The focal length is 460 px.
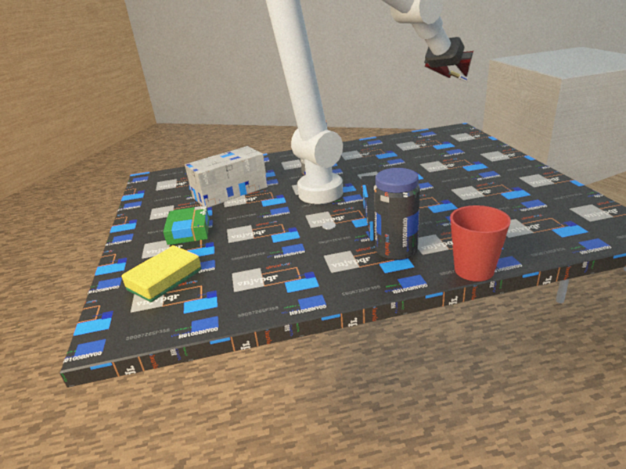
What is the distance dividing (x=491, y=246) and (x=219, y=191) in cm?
55.3

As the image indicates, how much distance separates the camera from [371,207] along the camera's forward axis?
0.797m

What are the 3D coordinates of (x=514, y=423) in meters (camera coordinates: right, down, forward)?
(0.570, 0.535, 1.288)

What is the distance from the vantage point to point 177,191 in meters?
1.025

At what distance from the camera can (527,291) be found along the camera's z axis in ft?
5.844

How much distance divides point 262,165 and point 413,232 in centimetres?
41.3

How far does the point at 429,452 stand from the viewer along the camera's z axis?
123.5 cm

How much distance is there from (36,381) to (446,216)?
1.527 metres

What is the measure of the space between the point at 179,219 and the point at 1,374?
1.289 metres

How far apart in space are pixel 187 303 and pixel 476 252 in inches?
16.40

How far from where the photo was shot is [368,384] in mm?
1453

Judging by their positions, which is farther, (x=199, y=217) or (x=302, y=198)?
(x=302, y=198)

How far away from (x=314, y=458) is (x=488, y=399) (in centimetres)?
54.8

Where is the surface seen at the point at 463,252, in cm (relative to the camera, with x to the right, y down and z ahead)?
(21.0, 2.4, 63.3)

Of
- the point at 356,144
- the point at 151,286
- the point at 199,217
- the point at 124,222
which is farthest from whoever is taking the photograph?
the point at 356,144

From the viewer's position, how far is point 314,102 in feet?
2.689

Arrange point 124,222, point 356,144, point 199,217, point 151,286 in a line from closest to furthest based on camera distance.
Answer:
point 151,286, point 199,217, point 124,222, point 356,144

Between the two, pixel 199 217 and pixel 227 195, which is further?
pixel 227 195

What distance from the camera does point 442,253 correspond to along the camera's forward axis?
2.364 ft

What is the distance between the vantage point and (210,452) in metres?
1.291

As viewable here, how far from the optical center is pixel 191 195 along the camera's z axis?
100.3 cm

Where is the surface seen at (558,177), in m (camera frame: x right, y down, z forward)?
(0.496, -0.115, 0.921)
